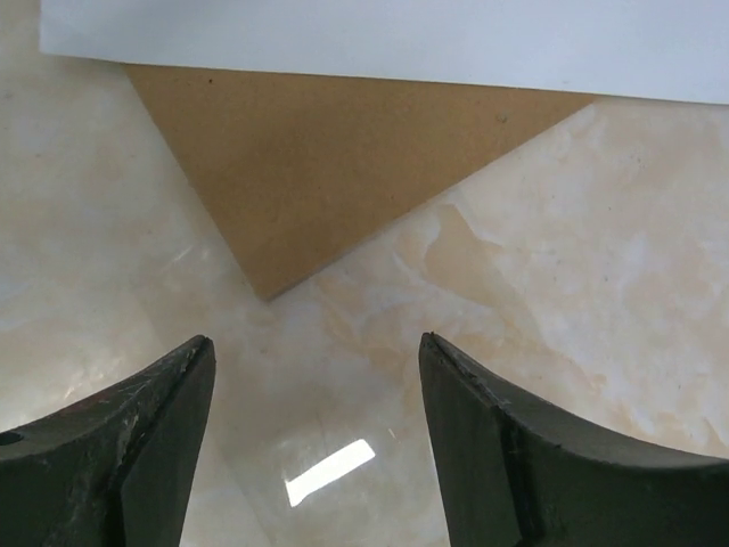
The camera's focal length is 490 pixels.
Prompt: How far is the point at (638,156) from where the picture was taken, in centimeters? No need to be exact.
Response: 21 centimeters

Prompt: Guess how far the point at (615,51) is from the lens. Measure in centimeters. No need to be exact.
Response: 21 centimeters

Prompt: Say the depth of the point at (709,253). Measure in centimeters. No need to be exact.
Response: 22 centimeters

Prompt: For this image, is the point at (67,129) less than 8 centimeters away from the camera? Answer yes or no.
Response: No

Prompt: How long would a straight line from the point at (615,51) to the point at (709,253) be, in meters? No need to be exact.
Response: 0.10 meters

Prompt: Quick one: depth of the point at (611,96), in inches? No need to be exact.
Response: 8 inches

